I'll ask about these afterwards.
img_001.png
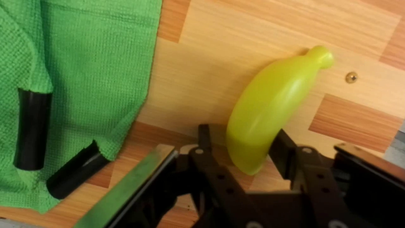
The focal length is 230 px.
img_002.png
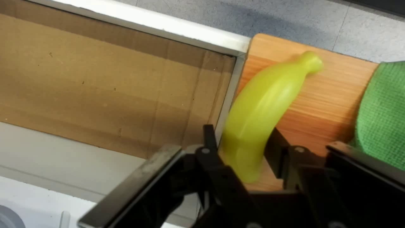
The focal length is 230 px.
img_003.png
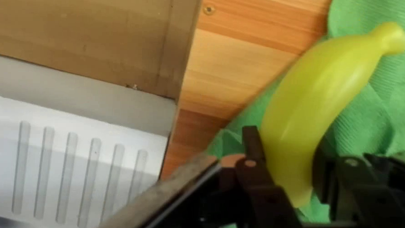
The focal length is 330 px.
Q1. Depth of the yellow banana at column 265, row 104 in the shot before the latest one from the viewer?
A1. Around 5.4 inches.

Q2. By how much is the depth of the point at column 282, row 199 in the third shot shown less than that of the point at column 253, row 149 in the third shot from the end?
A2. 2.0 inches.

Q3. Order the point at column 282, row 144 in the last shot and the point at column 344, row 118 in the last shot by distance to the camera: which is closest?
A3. The point at column 282, row 144 in the last shot.

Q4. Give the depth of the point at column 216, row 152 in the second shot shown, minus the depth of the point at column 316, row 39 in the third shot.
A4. -3.7 inches.

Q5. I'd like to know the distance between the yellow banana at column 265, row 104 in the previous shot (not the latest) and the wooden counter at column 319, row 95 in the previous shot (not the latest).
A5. Around 1.9 inches.

